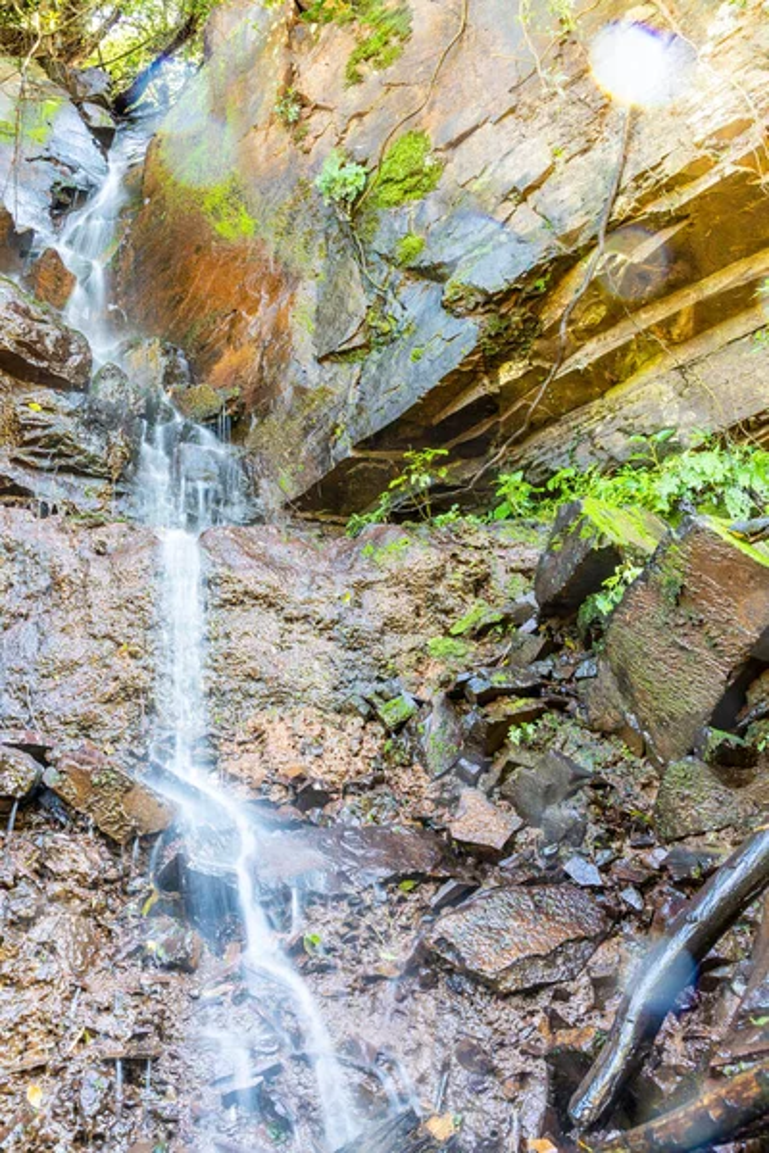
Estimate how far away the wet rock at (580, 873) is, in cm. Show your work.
Edge pixels: (564, 862), (603, 885)
Real size ≈ 25.6 cm
Size in the image = √((603 - 564)² + (885 - 862)²) = 45 px
Focal length ≈ 660 px
Distance = focal length × real size / size in the image = 660 × 25.6 / 45 = 375.5 cm
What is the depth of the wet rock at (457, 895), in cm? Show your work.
Edge pixels: (430, 909), (479, 884)
Real size ≈ 33.3 cm
Size in the image = √((479 - 430)² + (909 - 884)²) = 55 px
Distance = focal length × real size / size in the image = 660 × 33.3 / 55 = 399.6 cm
